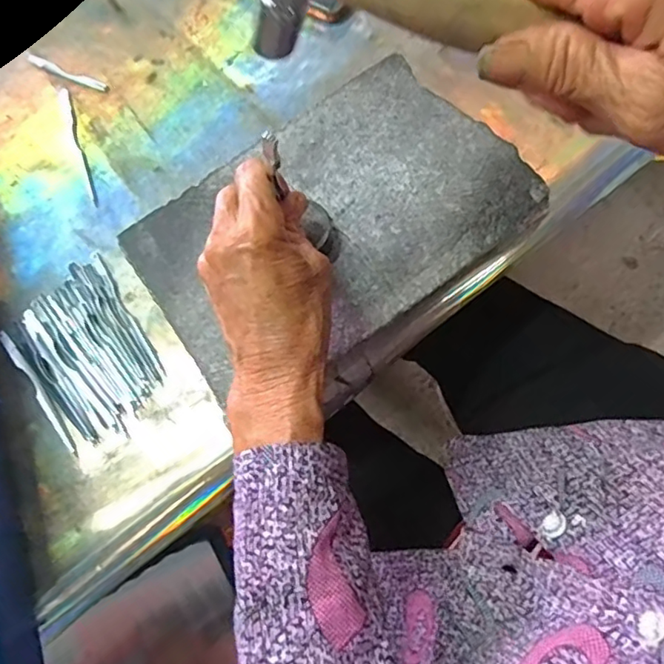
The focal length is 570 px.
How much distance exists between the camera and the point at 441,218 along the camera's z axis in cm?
36.4

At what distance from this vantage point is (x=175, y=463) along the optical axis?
0.390 meters

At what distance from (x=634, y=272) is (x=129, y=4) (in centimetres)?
86.2

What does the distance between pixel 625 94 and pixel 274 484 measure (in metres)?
0.203

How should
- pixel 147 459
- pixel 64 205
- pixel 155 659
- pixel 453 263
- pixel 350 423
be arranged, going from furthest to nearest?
1. pixel 155 659
2. pixel 350 423
3. pixel 64 205
4. pixel 147 459
5. pixel 453 263

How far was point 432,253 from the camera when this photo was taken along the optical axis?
1.179ft

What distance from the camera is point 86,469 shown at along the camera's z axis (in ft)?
1.298

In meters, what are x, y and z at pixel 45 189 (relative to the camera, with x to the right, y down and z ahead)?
(-0.229, -0.114, 0.455)

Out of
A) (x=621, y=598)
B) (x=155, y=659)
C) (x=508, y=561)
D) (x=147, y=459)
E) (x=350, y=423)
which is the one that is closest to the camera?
(x=621, y=598)

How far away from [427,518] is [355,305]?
0.772 ft

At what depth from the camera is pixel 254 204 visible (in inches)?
10.50

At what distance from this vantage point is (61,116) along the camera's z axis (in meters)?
0.470

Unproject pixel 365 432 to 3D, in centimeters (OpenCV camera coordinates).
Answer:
(3.1, 9.2, 52.0)

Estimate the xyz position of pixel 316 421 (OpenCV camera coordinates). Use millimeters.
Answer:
(-7, 42, 271)

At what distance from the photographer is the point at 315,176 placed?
1.236 feet

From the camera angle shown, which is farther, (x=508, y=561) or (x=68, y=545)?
(x=68, y=545)

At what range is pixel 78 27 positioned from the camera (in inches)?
19.30

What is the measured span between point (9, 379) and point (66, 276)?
83 mm

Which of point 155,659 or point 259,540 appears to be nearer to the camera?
point 259,540

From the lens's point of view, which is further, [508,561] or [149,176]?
[149,176]

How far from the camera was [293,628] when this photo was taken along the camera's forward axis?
0.791 ft

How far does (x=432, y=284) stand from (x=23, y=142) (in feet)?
1.173

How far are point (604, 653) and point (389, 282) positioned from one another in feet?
0.710
